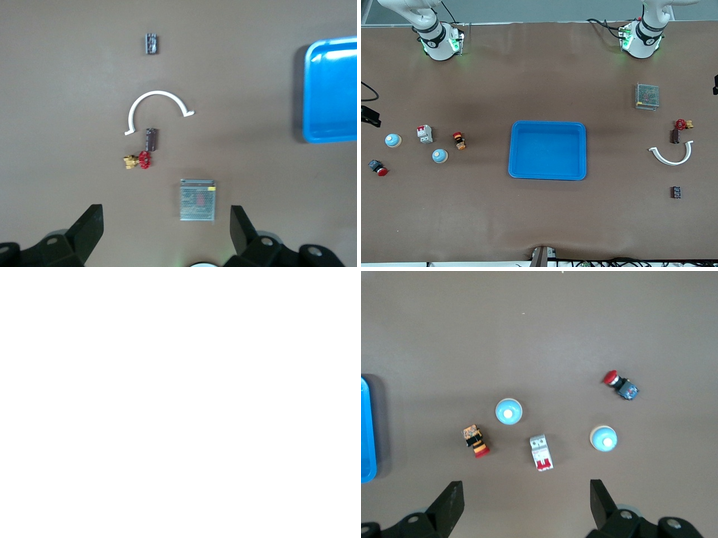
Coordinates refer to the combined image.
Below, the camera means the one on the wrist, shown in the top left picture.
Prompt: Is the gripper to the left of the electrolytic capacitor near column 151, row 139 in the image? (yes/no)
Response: no

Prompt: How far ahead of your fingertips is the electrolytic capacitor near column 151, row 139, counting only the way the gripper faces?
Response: About 0.437m along the axis.

